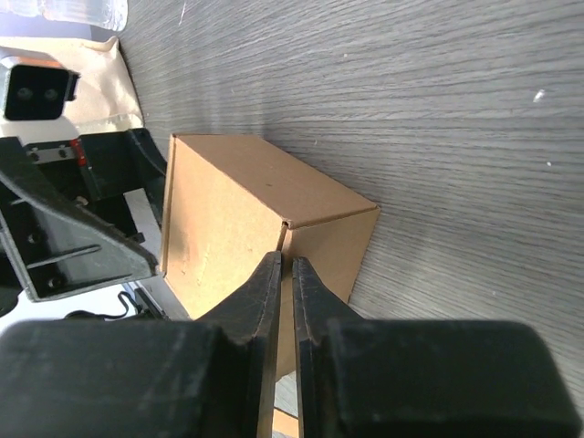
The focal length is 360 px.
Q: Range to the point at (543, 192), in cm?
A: 12.0 centimetres
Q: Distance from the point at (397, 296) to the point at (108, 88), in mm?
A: 446 millimetres
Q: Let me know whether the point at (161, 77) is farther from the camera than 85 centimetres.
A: No
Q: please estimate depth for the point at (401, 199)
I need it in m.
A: 0.166 metres
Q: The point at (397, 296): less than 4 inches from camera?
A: No
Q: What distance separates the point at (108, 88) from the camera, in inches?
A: 17.7 inches
